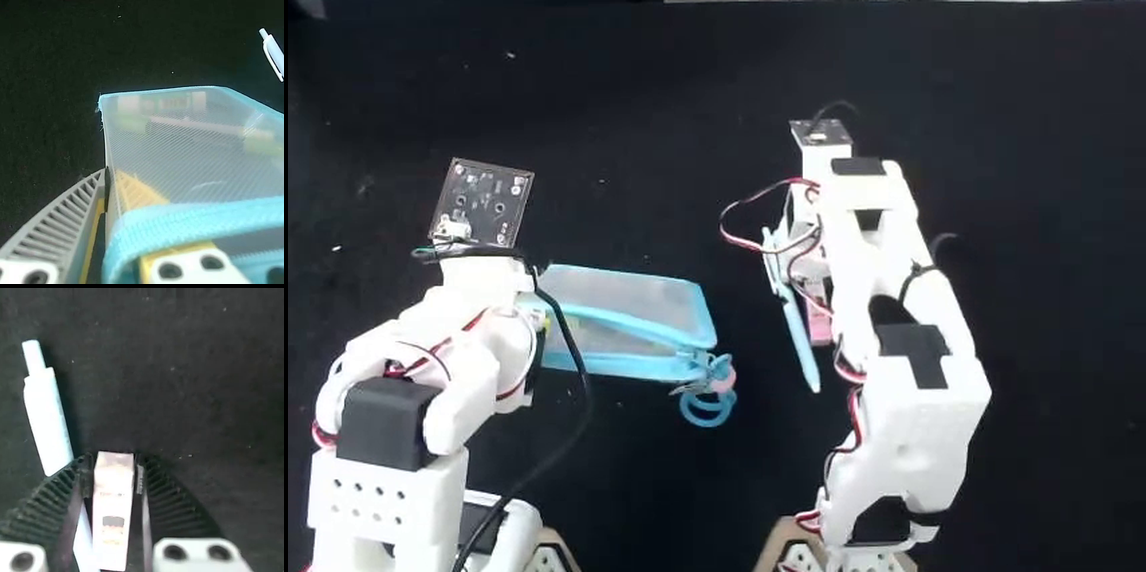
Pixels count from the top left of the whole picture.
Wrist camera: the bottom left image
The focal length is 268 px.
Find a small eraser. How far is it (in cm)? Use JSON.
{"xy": [113, 516], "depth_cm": 12.2}
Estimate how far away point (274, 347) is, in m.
0.097
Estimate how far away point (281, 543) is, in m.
0.143
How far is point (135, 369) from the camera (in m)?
0.104
